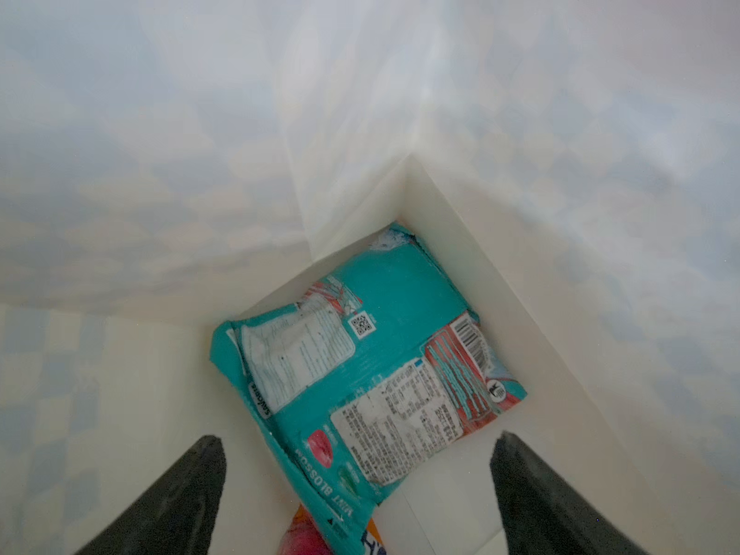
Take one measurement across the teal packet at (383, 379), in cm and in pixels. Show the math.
Physical size ≈ 15.3 cm
Edge pixels: (272, 451), (478, 319)
Size in pixels = √((478 - 272)² + (451 - 319)²) = 245 px
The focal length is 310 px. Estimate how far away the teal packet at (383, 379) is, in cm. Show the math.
Distance from the camera = focal length · physical size / size in pixels = 310 · 15.3 / 245 = 19.4 cm
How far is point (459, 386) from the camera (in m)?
0.20
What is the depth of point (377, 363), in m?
0.20
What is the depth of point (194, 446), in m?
0.09
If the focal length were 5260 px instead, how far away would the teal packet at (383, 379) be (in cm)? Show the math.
Distance from the camera = focal length · physical size / size in pixels = 5260 · 15.3 / 245 = 328.5 cm
